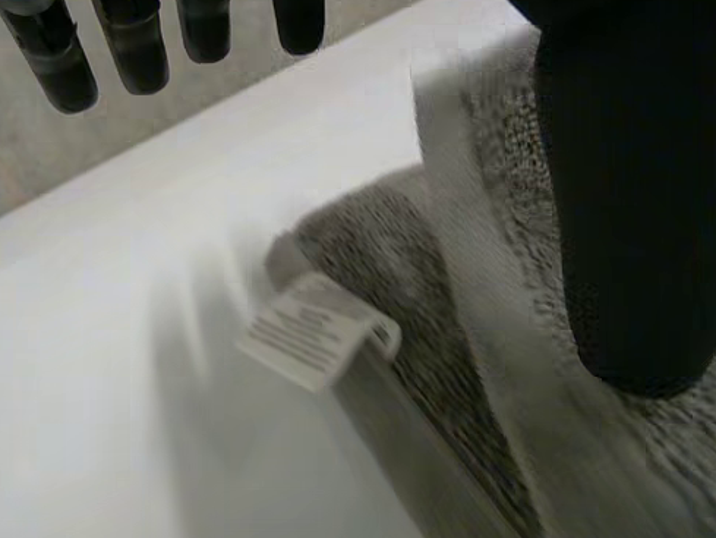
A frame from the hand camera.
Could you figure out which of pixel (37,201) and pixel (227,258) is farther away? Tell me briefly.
Probably pixel (37,201).
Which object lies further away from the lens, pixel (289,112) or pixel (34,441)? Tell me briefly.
Probably pixel (289,112).
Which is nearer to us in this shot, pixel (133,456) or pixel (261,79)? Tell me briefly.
Closer: pixel (133,456)
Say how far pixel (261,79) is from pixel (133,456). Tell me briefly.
Estimated: 42.6 cm.
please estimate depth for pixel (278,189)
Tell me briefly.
Its depth is about 34.9 cm.
